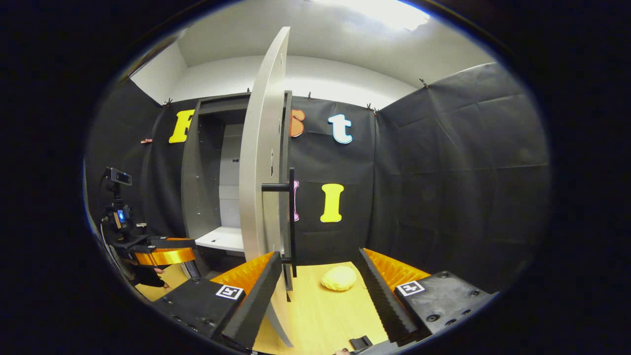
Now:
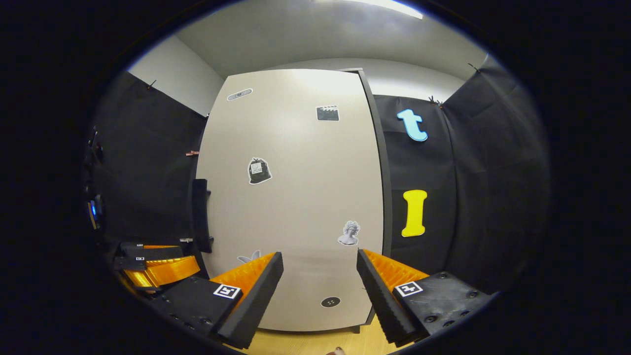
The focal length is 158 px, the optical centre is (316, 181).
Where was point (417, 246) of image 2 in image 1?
[335, 231]
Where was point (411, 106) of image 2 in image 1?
[345, 111]
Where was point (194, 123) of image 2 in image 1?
[151, 111]
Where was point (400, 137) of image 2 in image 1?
[325, 138]
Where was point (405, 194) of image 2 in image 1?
[323, 186]
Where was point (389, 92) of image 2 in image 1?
[328, 97]
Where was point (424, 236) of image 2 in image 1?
[341, 223]
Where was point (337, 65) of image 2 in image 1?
[292, 63]
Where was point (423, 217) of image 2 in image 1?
[339, 206]
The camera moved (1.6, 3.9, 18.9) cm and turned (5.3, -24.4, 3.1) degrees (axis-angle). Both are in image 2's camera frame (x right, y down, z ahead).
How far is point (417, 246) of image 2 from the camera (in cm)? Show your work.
Match in image 1: (335, 231)
Lens distortion: too large to triangulate
Estimated depth ≈ 71.7 cm
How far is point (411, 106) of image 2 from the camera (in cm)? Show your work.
Match in image 1: (345, 111)
Lens distortion: too large to triangulate
Estimated depth ≈ 87.1 cm
